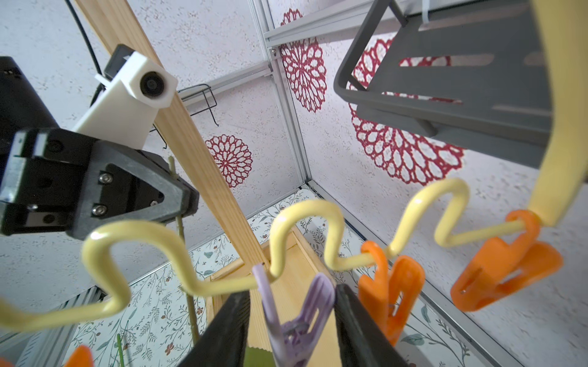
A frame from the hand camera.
camera-nearest of the spot at (222,356) and the spot at (366,187) ... spot at (222,356)
camera-nearest of the spot at (516,40) and the spot at (243,286) ... spot at (243,286)
camera-nearest of the spot at (427,310) and the spot at (190,95) ... spot at (427,310)
measured depth of the spot at (489,324) (centimeters) ... 32
